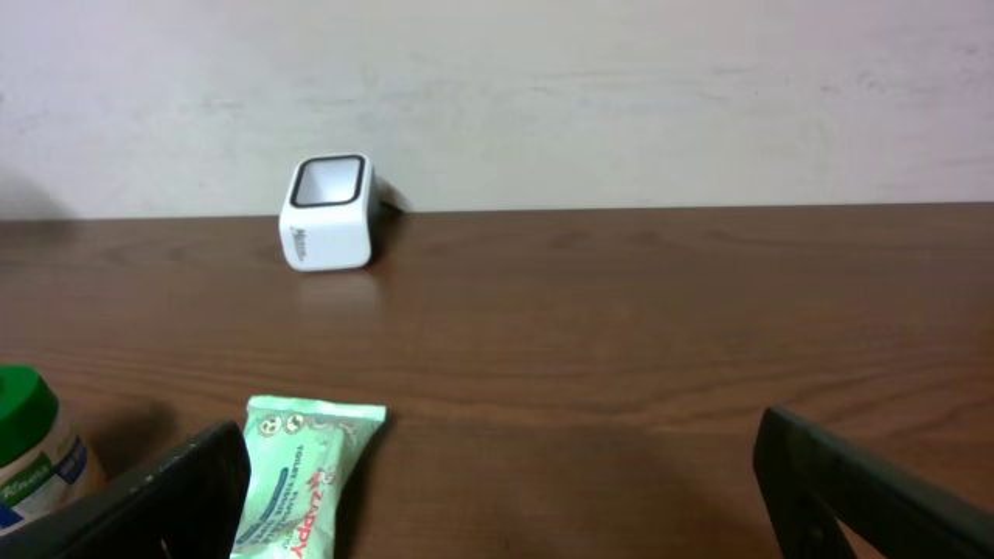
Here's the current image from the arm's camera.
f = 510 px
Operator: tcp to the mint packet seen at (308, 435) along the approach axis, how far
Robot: 14.7 cm or so.
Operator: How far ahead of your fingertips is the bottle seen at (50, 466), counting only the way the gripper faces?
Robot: I'd say 12.0 cm.
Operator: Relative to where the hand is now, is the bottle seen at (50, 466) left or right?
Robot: It's left for the bottle seen at (50, 466).
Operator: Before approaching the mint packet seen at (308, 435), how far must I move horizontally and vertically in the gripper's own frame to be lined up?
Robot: Move the gripper 10.4 cm to the left and 12.6 cm down.
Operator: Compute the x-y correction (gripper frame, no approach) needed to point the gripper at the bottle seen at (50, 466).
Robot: To line the gripper up with the bottle seen at (50, 466) in its own frame, it should move 22.9 cm to the left and 12.5 cm down.
